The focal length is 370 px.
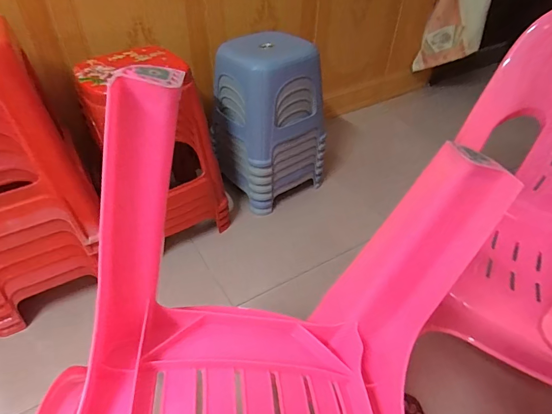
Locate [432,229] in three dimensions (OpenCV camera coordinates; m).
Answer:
(0.169, 0.024, 0.415)

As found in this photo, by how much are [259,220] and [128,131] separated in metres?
0.935

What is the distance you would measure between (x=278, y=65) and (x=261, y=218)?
487mm

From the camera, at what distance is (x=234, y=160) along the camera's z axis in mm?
1195

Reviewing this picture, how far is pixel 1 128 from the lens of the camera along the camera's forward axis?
2.197ft

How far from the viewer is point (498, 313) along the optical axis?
2.105 feet

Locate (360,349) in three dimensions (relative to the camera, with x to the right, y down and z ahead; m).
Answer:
(0.103, 0.175, 0.464)

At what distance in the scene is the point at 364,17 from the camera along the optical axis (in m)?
1.562

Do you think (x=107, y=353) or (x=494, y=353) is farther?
(x=494, y=353)

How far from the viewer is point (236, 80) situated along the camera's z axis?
102.2cm

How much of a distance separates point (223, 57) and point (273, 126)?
0.796 feet

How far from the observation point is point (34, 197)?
0.786 metres

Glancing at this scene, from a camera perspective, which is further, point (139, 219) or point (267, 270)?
point (267, 270)

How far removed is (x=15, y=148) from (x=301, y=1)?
998 millimetres

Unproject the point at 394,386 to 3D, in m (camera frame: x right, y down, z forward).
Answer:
(0.141, 0.215, 0.455)

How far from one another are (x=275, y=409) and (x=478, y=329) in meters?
0.433

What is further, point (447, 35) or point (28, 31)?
point (447, 35)

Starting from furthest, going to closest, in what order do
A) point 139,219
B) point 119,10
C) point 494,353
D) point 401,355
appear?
1. point 119,10
2. point 494,353
3. point 401,355
4. point 139,219

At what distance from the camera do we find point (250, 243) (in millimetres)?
1140

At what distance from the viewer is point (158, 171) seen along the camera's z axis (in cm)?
31.6

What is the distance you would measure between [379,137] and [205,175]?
4.191 feet

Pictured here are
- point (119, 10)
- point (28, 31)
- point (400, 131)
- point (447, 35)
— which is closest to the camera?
point (28, 31)

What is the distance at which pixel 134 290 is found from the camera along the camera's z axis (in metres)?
0.383
